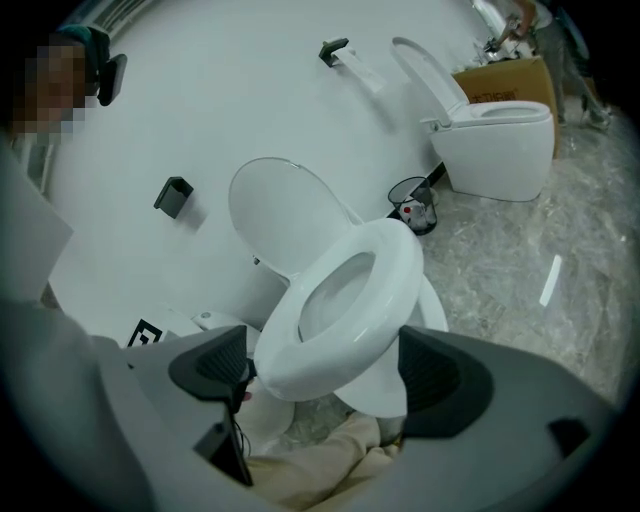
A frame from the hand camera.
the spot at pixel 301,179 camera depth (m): 0.460
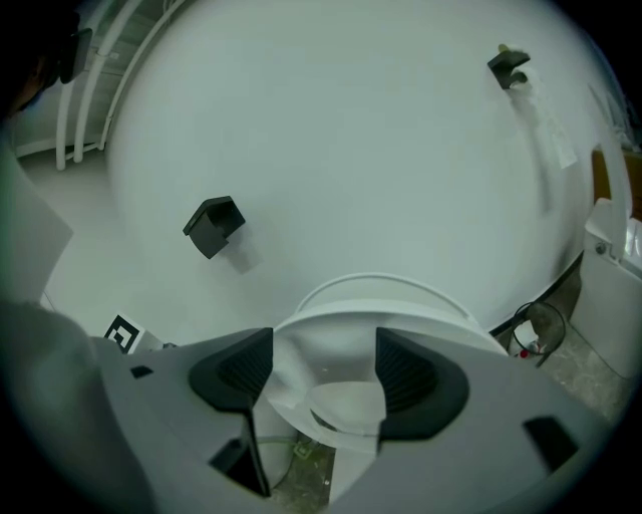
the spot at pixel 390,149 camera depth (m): 0.297
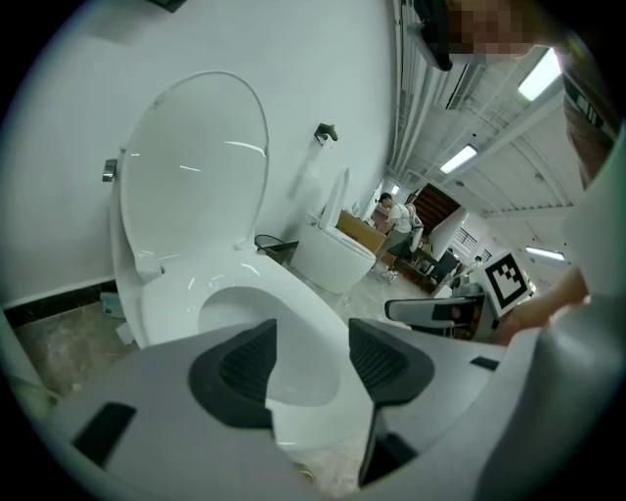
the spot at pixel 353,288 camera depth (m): 1.533
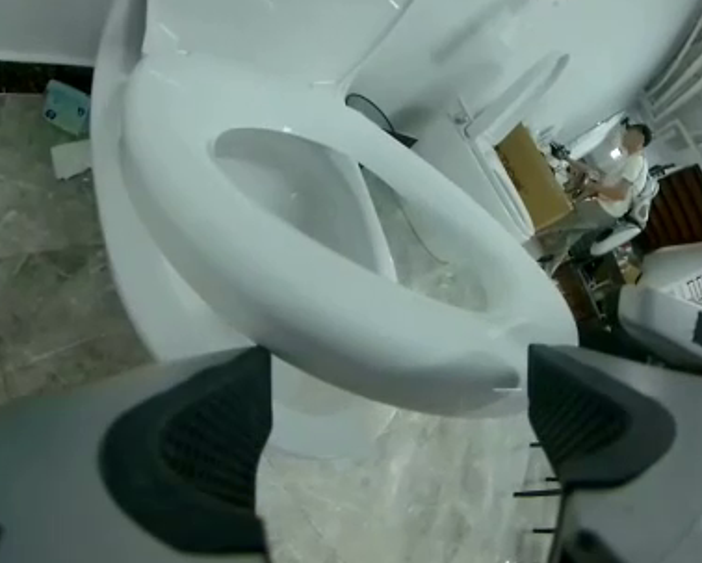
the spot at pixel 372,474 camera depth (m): 0.699
